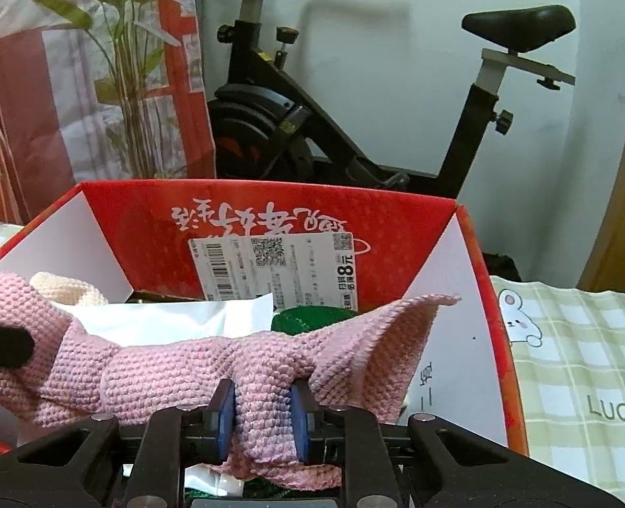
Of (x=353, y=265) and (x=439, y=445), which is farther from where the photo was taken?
(x=353, y=265)

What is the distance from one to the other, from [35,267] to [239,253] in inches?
6.33

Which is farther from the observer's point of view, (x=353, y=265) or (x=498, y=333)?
(x=353, y=265)

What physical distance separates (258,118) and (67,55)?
516mm

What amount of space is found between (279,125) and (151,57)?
363 mm

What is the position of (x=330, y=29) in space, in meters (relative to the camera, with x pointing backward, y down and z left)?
(-1.046, -0.684, -0.073)

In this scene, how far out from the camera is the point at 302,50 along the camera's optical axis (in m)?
1.12

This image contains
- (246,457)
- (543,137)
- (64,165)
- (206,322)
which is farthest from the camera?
(543,137)

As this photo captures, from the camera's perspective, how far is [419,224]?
26.7 centimetres

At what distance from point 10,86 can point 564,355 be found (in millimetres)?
834

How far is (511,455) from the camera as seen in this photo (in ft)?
0.21

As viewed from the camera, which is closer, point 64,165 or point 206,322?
point 206,322

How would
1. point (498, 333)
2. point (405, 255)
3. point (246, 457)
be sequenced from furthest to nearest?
point (405, 255) > point (498, 333) > point (246, 457)

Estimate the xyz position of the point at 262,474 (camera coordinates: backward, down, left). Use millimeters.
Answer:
(-116, 74, 15)

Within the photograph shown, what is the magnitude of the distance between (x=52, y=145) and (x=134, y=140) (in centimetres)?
19.8

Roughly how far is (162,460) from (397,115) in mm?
1165

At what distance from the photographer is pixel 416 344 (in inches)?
5.18

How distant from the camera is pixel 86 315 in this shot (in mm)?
214

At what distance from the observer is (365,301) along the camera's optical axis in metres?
0.31

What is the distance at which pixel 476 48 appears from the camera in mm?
902

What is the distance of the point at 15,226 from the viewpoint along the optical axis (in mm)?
503

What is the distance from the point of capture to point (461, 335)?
183 millimetres

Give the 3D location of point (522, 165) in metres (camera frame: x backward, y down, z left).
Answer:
(-0.999, -0.268, -0.615)
